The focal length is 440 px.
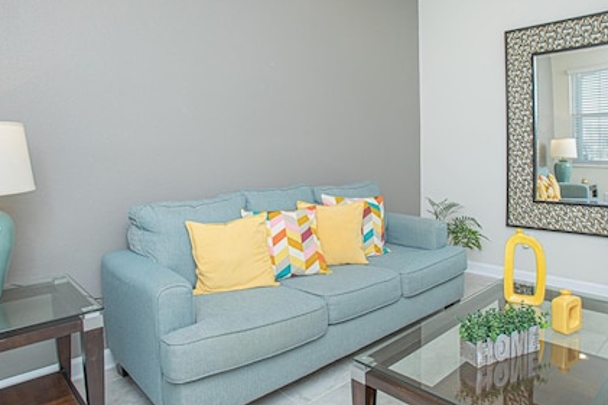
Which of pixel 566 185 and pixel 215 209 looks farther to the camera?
pixel 566 185

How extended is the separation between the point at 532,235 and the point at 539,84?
4.13ft

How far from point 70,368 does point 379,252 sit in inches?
69.7

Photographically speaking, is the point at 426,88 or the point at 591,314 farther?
the point at 426,88

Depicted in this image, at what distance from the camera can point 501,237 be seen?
3.84 meters

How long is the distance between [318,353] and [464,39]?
3.14 metres

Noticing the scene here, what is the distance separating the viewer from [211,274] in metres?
2.27

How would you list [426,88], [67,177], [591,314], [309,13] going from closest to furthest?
1. [591,314]
2. [67,177]
3. [309,13]
4. [426,88]

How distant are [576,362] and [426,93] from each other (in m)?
3.13

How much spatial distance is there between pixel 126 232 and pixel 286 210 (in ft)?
2.97

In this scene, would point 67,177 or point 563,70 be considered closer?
point 67,177

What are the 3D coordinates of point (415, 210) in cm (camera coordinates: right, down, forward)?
(112, 7, 435)

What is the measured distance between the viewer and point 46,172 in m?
2.29

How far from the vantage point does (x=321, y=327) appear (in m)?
2.12

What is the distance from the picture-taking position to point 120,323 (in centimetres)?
216

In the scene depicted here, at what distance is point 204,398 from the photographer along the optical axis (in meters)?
1.78

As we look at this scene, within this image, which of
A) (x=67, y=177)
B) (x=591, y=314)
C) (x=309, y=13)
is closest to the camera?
(x=591, y=314)

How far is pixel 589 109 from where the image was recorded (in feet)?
10.5

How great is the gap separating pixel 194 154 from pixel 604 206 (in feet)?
9.89

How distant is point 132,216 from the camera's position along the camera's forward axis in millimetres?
2403

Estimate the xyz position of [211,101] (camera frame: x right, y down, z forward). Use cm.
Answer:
(-57, -64, 282)

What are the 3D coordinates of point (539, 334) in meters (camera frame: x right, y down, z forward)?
(0.92, 0.51, 1.70)

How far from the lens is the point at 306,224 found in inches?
103
